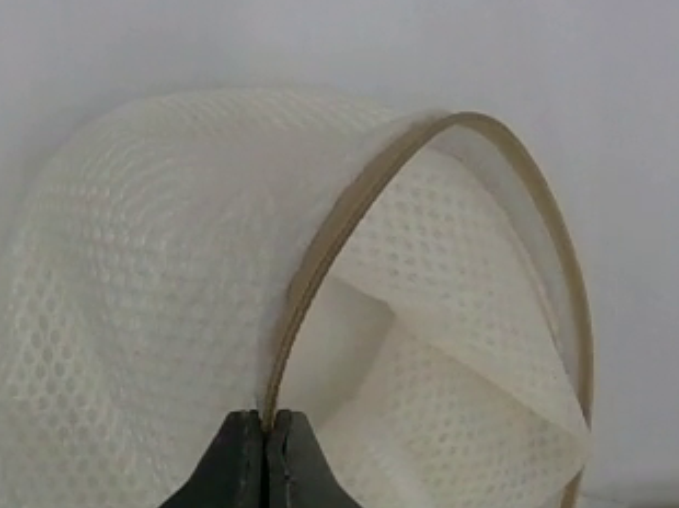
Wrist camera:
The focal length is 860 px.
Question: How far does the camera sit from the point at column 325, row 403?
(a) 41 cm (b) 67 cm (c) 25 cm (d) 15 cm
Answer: c

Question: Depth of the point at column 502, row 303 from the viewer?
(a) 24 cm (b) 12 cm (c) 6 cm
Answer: a

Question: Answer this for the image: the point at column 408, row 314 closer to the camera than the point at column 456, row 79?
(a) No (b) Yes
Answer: b

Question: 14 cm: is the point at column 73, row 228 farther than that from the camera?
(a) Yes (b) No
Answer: a

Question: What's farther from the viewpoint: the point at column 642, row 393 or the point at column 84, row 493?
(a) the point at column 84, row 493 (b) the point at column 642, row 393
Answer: b

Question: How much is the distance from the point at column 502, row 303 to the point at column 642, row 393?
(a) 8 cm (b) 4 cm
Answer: a

